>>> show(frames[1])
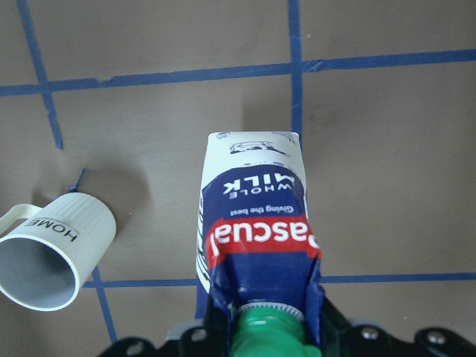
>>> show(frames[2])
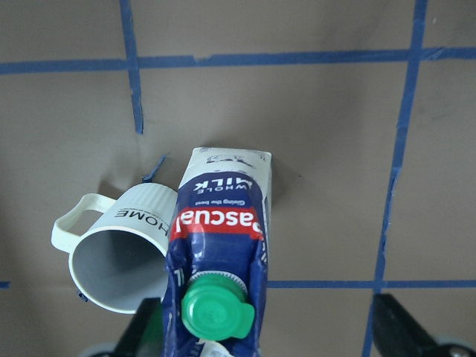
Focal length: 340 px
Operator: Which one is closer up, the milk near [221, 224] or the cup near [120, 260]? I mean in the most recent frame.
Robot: milk
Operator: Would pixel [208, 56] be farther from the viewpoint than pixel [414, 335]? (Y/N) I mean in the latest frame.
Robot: Y.
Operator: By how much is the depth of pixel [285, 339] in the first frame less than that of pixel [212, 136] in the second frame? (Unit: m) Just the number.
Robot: 0.203
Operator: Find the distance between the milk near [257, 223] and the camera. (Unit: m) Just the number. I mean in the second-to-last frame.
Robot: 0.141
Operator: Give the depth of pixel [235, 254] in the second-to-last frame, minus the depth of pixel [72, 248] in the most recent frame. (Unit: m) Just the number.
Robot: -0.140
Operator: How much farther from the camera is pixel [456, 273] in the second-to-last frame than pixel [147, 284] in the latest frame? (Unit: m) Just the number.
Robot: 0.080
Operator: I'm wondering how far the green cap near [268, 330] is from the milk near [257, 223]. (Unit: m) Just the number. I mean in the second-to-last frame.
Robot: 0.040
